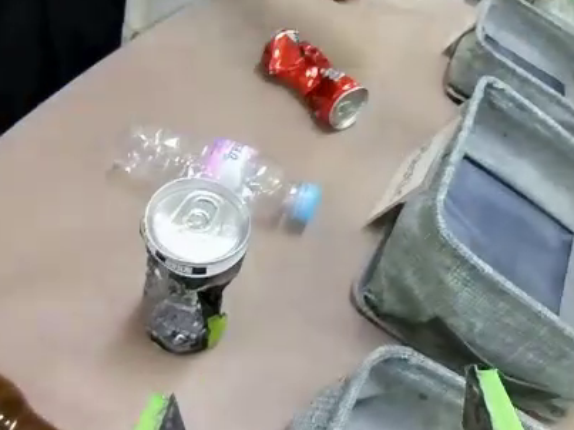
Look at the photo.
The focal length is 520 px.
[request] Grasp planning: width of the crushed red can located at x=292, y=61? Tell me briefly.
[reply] 1.9 inches
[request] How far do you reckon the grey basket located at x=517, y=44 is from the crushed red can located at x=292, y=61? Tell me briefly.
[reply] About 18.5 inches apart.
